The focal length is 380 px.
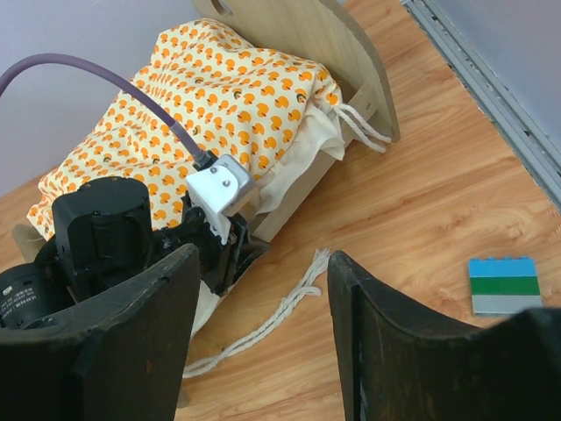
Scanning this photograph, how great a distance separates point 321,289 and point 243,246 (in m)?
0.172

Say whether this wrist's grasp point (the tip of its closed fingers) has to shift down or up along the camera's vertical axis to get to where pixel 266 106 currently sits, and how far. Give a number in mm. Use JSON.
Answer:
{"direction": "up", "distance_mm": 138}

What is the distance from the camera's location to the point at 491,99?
1.773 ft

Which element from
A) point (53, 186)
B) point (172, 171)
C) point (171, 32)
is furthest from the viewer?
point (171, 32)

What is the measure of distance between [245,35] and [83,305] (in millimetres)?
570

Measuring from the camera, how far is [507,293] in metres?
0.397

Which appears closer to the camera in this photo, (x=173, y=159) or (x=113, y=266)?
(x=113, y=266)

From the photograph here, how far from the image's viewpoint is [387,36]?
64.9cm

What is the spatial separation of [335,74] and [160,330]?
45.8 centimetres

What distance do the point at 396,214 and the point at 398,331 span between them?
468 mm

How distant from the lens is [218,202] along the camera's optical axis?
32.2cm

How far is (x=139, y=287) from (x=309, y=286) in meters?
0.432

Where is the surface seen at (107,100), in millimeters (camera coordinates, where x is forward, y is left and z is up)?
(784, 365, 232)

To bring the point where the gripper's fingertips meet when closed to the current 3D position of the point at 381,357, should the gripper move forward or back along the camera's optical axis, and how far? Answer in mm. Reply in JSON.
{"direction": "back", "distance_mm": 79}

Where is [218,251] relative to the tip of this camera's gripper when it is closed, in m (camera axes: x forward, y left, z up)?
(0.211, 0.052, -0.022)

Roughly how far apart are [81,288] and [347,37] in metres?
0.361

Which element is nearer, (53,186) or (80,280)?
(80,280)

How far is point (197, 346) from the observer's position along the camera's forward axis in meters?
0.548

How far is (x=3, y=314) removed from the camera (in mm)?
272

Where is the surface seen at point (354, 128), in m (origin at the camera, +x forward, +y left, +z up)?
(0.459, -0.090, 0.100)

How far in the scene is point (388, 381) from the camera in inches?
2.63

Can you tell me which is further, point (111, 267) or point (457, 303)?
point (457, 303)

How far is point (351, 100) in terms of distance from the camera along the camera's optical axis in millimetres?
465

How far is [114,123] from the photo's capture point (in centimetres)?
59.6

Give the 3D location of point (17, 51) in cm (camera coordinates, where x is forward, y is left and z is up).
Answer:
(65.6, 46.9, 28.3)

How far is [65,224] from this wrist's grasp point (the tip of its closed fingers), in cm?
18.2

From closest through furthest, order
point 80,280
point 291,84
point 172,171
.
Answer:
point 80,280, point 291,84, point 172,171
